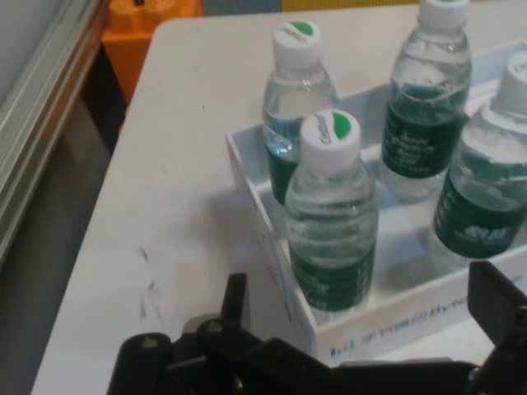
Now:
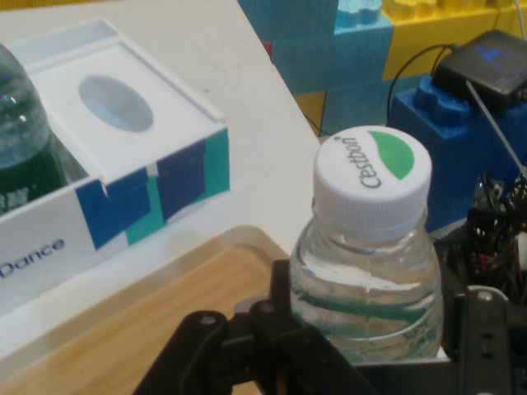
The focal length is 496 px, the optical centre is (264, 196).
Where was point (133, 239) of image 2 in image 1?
out of view
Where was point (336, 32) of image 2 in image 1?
out of view
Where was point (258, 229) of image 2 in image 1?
out of view
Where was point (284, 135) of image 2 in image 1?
out of view
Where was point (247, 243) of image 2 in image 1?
out of view
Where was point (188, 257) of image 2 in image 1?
out of view
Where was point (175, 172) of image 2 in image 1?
out of view
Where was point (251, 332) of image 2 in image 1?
on the gripper
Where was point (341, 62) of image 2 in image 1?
out of view
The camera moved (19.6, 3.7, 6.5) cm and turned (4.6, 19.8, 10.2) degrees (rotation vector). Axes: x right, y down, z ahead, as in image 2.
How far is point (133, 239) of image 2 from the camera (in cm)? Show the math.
Match in image 1: out of view, so can't triangulate
Estimated depth ≈ 38.0 cm
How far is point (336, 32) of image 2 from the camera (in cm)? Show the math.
Match in image 1: out of view, so can't triangulate
Estimated depth ≈ 115.5 cm
